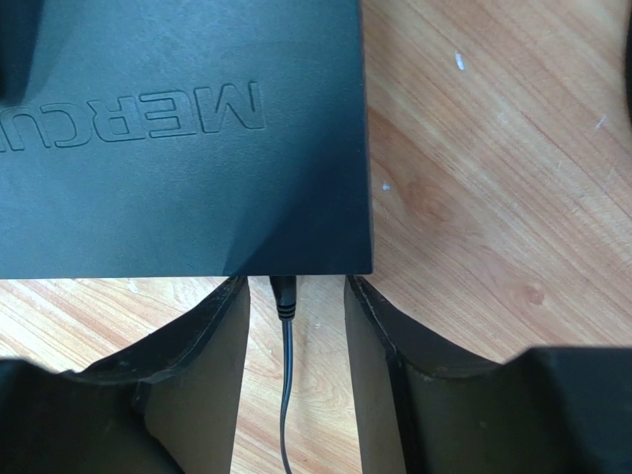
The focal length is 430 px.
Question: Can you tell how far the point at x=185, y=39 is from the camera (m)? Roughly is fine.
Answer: 0.10 m

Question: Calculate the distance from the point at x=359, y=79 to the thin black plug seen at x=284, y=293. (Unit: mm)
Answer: 74 mm

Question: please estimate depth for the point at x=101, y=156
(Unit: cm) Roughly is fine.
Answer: 11 cm

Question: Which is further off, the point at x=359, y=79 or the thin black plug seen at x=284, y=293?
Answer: the thin black plug seen at x=284, y=293

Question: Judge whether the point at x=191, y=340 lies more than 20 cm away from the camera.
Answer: nope

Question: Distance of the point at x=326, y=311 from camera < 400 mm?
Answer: yep

